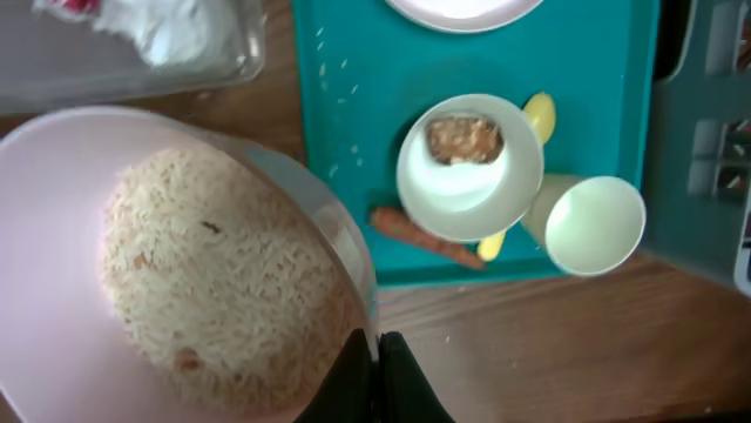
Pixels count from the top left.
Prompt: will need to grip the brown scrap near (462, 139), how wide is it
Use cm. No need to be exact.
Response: ~4 cm.

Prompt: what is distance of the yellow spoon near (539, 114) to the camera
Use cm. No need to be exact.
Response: ~33 cm.

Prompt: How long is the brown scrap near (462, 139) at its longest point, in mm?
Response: ~67 mm.

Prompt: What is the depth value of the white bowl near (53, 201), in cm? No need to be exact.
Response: ~11 cm.

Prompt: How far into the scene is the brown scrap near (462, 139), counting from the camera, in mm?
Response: ~323 mm.

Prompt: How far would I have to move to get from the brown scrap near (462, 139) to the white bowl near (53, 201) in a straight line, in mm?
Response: ~277 mm.

